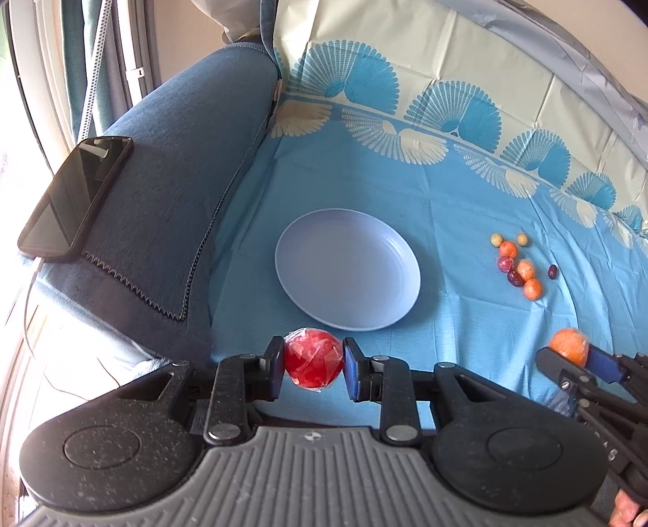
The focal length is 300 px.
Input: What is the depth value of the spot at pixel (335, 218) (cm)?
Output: 45.0 cm
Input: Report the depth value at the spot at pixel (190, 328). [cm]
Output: 28.5 cm
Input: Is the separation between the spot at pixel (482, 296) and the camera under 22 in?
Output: yes
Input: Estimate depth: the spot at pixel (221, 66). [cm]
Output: 45.8 cm
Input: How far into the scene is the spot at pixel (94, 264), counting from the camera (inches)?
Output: 7.9 in
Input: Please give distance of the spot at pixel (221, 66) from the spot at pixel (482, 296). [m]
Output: 0.620 m
